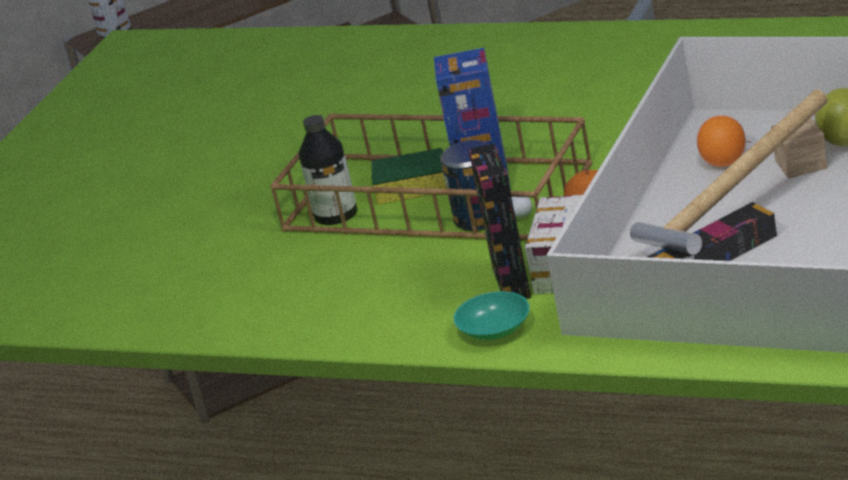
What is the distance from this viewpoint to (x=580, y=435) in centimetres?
406.5

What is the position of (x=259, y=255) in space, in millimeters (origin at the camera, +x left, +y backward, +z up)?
(235, -3014, -22)

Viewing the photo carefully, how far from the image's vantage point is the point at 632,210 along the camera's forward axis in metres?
2.909

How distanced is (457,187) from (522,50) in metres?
0.572

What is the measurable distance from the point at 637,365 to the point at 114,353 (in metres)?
0.736

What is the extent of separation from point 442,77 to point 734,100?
46.4cm

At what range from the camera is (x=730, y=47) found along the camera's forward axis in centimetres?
306.1

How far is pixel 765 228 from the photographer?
2.772m

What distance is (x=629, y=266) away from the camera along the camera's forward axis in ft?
8.503

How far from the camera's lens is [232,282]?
296.3 cm

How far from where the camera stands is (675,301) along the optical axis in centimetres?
259.4

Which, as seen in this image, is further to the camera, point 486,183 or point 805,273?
point 486,183

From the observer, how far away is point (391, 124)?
3.147 metres

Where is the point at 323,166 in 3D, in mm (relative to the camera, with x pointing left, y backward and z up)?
(143, -3002, 105)

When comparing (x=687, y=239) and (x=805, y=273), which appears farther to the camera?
(x=687, y=239)

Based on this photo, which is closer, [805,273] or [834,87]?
[805,273]

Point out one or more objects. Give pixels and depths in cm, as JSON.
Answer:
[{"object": "box", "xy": [499, 220], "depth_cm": 271.4}, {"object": "hammer", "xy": [725, 183], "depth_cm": 277.9}]

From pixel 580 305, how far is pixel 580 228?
12.0 centimetres
